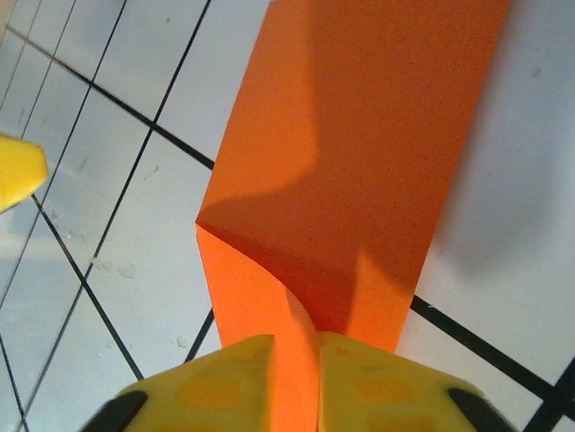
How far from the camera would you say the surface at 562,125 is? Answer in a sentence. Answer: The surface at 562,125 lies at roughly 8.9 centimetres from the camera.
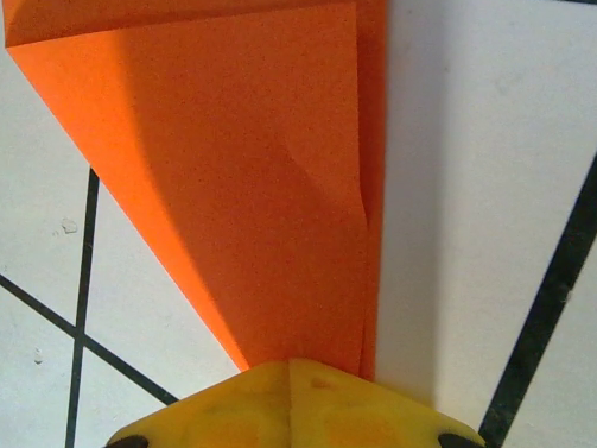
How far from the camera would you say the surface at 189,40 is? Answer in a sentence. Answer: The surface at 189,40 lies at roughly 8.4 centimetres from the camera.
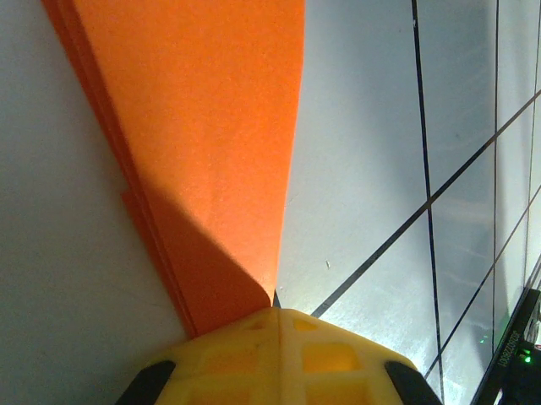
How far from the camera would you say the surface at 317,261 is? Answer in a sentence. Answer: The surface at 317,261 lies at roughly 10.7 centimetres from the camera.
